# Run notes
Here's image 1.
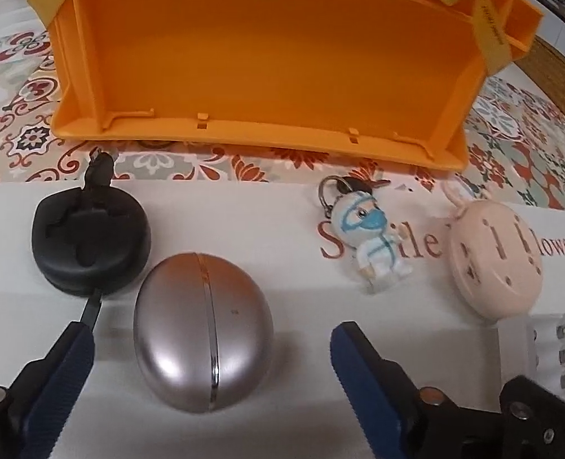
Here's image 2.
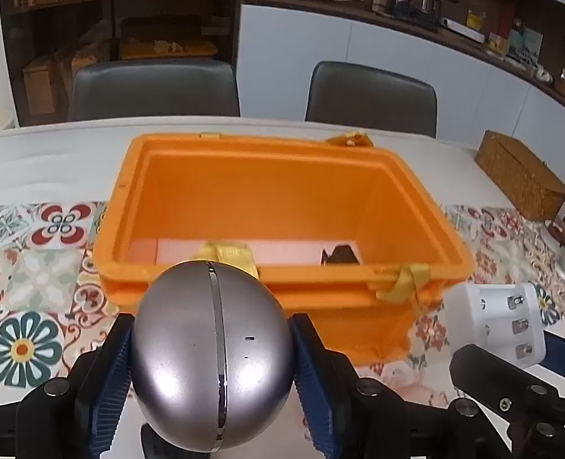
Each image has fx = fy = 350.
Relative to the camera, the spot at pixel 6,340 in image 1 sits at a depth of 112 mm.
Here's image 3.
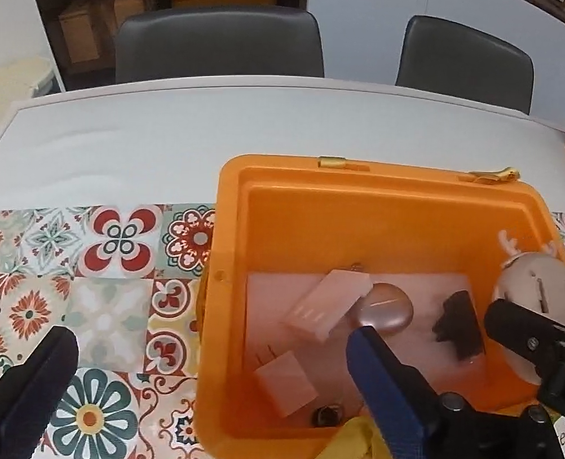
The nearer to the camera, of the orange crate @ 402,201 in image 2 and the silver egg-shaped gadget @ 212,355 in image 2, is the silver egg-shaped gadget.
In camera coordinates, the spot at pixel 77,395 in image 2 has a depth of 66 mm.
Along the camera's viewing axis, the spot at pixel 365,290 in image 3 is 308 mm out.
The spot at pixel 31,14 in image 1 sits 350 mm from the camera.
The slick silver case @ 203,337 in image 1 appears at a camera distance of 111 mm.
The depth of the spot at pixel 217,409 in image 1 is 108 mm.
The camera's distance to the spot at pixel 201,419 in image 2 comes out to 84 mm.
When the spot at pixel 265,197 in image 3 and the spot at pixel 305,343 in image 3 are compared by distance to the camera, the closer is the spot at pixel 265,197 in image 3.
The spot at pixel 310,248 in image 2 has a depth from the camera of 438 mm.
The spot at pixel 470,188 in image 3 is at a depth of 257 mm.
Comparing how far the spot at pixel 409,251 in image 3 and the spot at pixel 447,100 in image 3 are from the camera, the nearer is the spot at pixel 409,251 in image 3.
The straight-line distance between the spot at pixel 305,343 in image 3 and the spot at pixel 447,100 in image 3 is 581 mm.
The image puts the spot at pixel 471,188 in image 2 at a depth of 703 mm.
